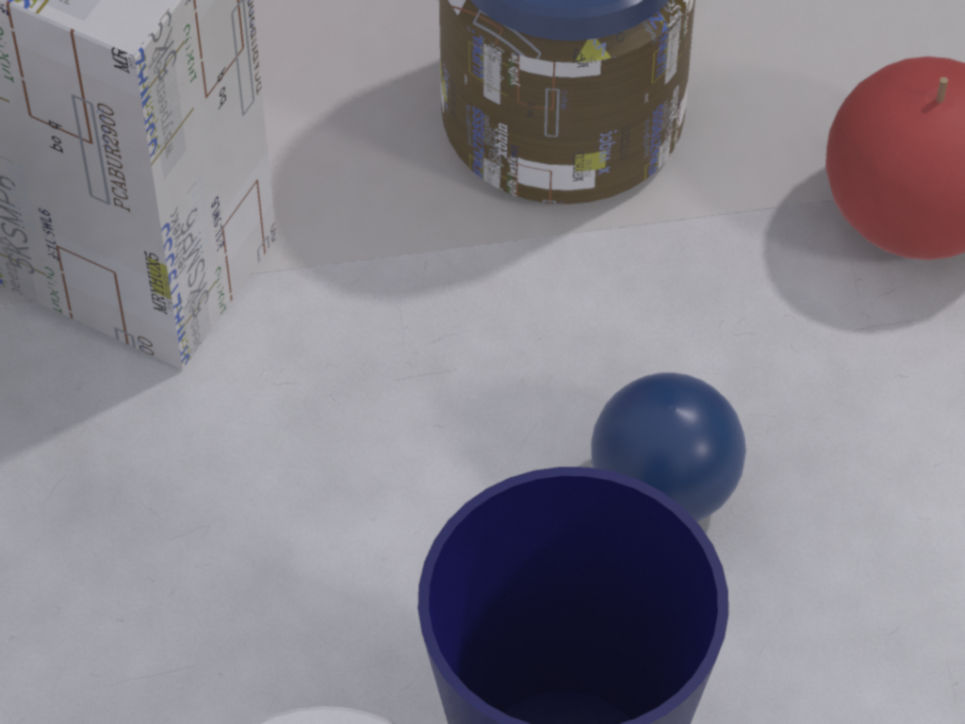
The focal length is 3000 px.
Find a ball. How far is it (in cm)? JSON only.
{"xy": [673, 440], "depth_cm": 92.0}
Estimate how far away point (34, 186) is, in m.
0.941
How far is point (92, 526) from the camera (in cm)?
95.7
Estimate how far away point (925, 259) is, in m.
0.998
